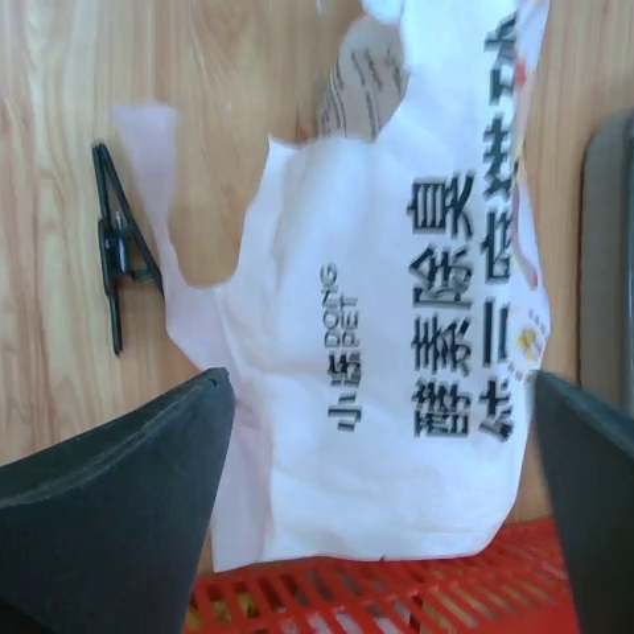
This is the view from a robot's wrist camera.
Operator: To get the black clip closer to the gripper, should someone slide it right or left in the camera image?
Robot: right
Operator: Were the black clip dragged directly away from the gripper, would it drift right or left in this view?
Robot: left
